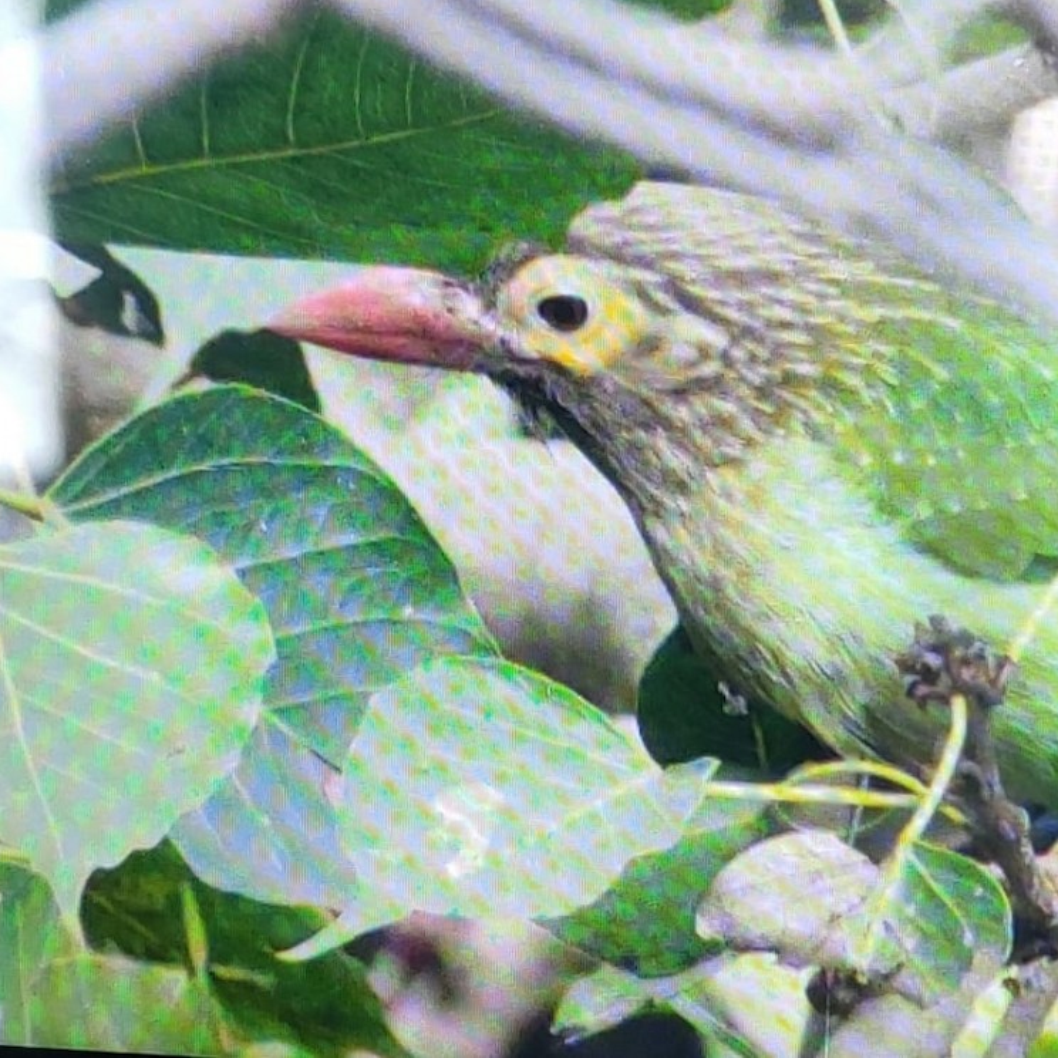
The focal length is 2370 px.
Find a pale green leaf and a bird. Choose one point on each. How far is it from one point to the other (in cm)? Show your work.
Pale green leaf: at (502, 794), depth ~ 40.8 cm
Bird: at (962, 514), depth ~ 39.7 cm
Offset in the image plane ~ 9.2 cm
Depth offset = 40.8 - 39.7 = 1.1 cm
Distance = sqrt(offset in the image plane**2 + depth offset**2) = sqrt(9.2**2 + 1.1**2) = 9.3 cm
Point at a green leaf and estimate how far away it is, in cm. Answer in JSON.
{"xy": [386, 105], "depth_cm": 40.8}
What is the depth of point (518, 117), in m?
0.406
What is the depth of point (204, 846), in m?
0.417
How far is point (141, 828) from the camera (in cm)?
41.7
